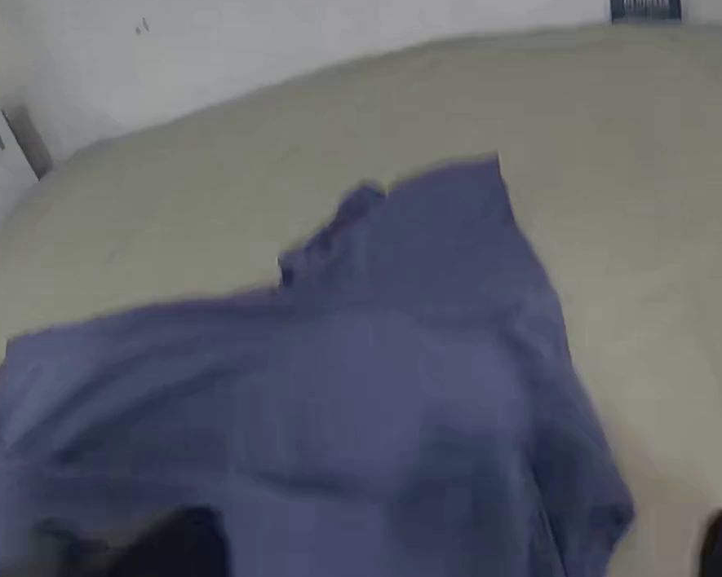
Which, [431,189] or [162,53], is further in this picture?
[162,53]

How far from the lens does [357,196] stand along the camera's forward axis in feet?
1.471

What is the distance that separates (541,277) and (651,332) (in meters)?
0.086

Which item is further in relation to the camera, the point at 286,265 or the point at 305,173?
the point at 305,173

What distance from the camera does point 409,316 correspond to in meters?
0.301

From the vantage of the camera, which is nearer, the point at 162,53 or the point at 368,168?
the point at 368,168

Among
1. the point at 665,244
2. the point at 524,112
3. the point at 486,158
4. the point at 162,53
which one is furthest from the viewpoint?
the point at 162,53

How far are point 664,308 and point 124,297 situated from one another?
51.5 centimetres

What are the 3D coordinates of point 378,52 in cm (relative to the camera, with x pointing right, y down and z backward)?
(2.1, -57.2, -104.3)

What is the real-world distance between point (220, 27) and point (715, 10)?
1.236 meters

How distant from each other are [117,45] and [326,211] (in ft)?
3.762

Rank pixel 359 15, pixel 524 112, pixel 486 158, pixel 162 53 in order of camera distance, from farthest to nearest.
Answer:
pixel 162 53
pixel 359 15
pixel 524 112
pixel 486 158

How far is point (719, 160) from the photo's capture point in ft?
1.095

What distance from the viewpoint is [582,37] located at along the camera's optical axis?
731mm

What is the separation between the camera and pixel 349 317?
322mm

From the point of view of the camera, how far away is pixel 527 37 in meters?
0.804

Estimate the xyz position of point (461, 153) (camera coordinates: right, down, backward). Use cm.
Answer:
(10.4, -14.7, -47.9)

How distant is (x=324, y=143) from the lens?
2.009 ft

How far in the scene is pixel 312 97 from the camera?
0.820 m

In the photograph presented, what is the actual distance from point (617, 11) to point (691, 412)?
3.394 feet

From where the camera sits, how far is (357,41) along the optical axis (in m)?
1.034

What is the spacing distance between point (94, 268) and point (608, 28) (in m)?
0.993

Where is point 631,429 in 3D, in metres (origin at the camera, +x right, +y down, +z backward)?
(0.146, 0.080, -0.217)
